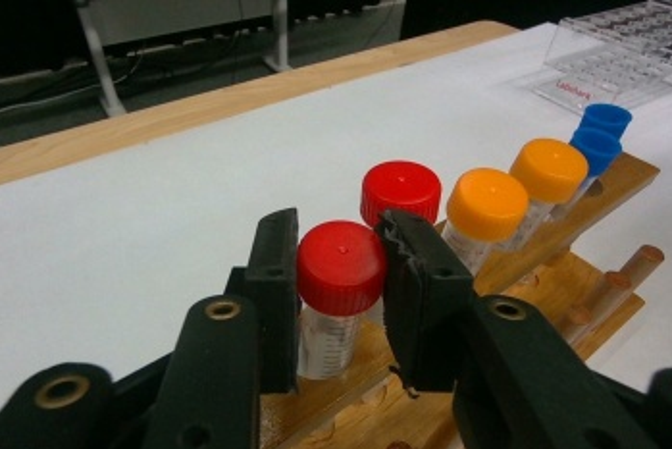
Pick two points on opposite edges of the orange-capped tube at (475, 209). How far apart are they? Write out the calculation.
True size ≈ 2.1 cm
Opposite edges: (453, 189), (507, 238)
Size in the image = √((507 - 453)² + (238 - 189)²) = 73 px
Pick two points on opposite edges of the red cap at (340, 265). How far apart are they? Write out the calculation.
True size ≈ 2.1 cm
Opposite edges: (340, 222), (340, 315)
Size in the image = 315 - 222 = 93 px
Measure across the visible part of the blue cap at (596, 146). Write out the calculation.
True size ≈ 1.7 cm
Opposite edges: (587, 127), (607, 166)
Size in the image = √((607 - 587)² + (166 - 127)²) = 44 px
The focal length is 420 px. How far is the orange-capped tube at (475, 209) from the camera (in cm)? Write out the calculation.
Depth = focal length × true size / size in the image = 420 × 2.1 / 73 = 12.1 cm
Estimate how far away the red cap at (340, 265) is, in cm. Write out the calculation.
Depth = focal length × true size / size in the image = 420 × 2.1 / 93 = 9.5 cm
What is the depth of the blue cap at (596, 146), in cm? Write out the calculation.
Depth = focal length × true size / size in the image = 420 × 1.7 / 44 = 16.2 cm
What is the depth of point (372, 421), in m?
0.183
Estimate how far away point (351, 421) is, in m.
0.183
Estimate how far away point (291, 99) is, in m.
0.425
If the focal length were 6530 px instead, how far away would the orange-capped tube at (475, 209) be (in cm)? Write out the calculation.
Depth = focal length × true size / size in the image = 6530 × 2.1 / 73 = 187.8 cm
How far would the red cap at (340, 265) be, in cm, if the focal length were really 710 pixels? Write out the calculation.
Depth = focal length × true size / size in the image = 710 × 2.1 / 93 = 16.0 cm
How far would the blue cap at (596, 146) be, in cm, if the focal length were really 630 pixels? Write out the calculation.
Depth = focal length × true size / size in the image = 630 × 1.7 / 44 = 24.3 cm
